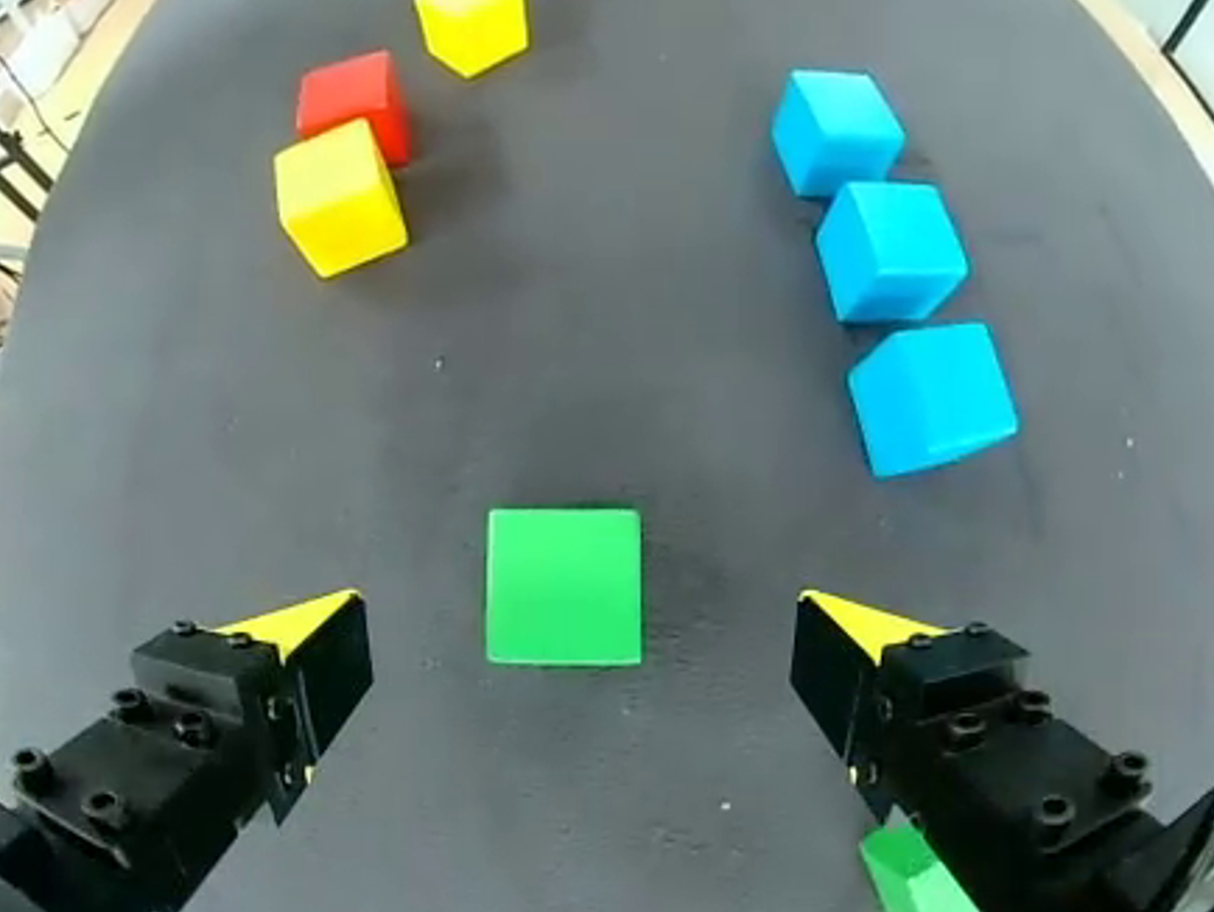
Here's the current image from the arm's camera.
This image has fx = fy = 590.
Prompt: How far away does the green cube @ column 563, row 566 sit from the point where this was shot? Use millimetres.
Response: 108 mm

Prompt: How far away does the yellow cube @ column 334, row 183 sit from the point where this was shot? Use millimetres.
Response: 141 mm

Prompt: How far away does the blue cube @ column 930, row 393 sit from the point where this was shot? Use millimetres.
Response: 121 mm

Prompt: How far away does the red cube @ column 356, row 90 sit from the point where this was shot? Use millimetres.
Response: 155 mm

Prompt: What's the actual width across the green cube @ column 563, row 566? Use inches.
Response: 1.1 in

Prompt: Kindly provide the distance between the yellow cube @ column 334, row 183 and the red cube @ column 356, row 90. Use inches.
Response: 1.6 in

